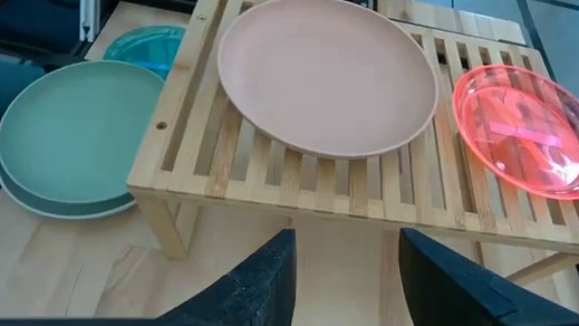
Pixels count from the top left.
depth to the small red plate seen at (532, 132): 34.2 cm
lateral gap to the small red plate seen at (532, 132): 19.5 cm to the right
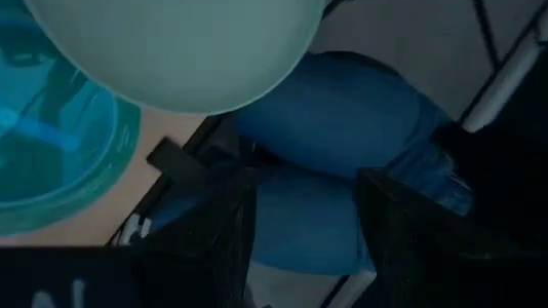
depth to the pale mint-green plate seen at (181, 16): 25.0 cm
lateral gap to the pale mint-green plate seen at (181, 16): 8.6 cm to the left
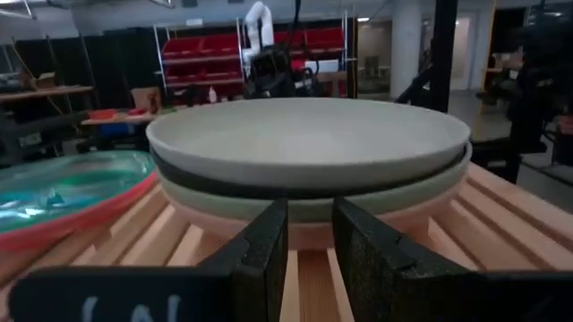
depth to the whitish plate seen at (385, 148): 22.1 cm
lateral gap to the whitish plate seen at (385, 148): 6.3 cm to the right
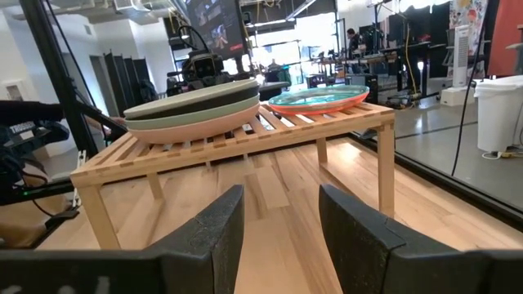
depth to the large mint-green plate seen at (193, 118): 32.2 cm
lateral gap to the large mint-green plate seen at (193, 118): 9.0 cm to the left
